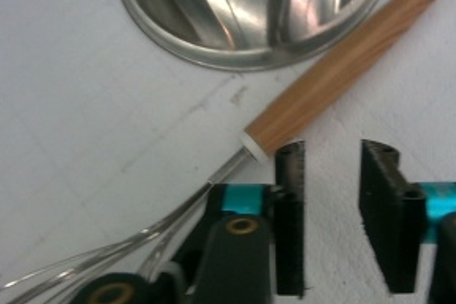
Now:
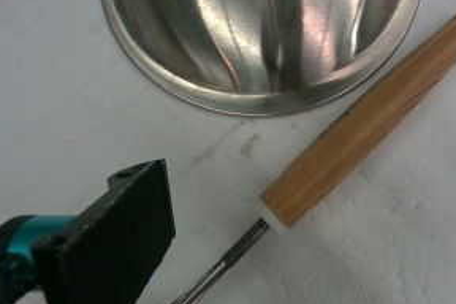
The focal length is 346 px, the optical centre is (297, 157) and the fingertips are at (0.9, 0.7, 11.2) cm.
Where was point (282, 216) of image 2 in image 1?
[260, 141]
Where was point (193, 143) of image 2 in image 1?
[190, 94]
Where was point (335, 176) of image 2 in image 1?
[309, 110]
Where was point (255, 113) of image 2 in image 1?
[245, 67]
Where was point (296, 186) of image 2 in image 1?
[274, 116]
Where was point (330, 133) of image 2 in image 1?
[303, 75]
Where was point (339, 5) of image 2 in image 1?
out of view
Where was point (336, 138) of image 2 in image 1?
[308, 77]
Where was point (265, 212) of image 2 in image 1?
[247, 141]
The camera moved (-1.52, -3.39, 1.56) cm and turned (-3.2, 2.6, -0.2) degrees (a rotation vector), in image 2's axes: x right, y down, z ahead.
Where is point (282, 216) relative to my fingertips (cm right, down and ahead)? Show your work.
Match in image 1: (260, 141)
Lens distortion: small
Corrected for the turn = (260, 141) rotated by (3.2, -2.6, 0.2) degrees = (244, 121)
Shift in y = 121 - 216 = -95 px
Pixels from centre = 121 - 157 = -36 px
Depth = (focal length * move down - pixels from centre * move ahead) / shift = (346 * (-3.39) - (-36) * 1.56) / (-95) = (-1172.94 - (-56.16)) / (-95) = -1116.78 / (-95) = 11.8 cm
Right of the camera = (x - centre x) * depth / focal length = (282 - 297) * 11.8 / 346 = -0.5 cm
Down from the camera = (y - centre y) * depth / focal length = (216 - 157) * 11.8 / 346 = 2.0 cm
Offset = (right, down, depth) - fingertips = (-0.5, 2.0, 11.8) - (0.9, 0.7, 11.2) = (-1.4, 1.3, 0.6) cm
Between the fingers? maybe
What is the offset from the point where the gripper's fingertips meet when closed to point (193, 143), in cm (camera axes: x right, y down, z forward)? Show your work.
Match in image 1: (190, 94)
Lens distortion: small
Corrected for the turn = (190, 94) rotated by (3.2, -2.6, 0.2) degrees = (171, 72)
Shift in y = 72 - 143 = -71 px
Pixels from centre = 72 - 157 = -85 px
Depth = (focal length * move down - pixels from centre * move ahead) / shift = (346 * (-3.39) - (-85) * 1.56) / (-71) = (-1172.94 - (-132.6)) / (-71) = -1040.34 / (-71) = 14.7 cm
Right of the camera = (x - centre x) * depth / focal length = (193 - 297) * 14.7 / 346 = -4.4 cm
Down from the camera = (y - centre y) * depth / focal length = (143 - 157) * 14.7 / 346 = -0.6 cm
Offset = (right, down, depth) - fingertips = (-4.4, -0.6, 14.7) - (0.9, 0.7, 11.2) = (-5.3, -1.3, 3.5) cm
Between the fingers? no
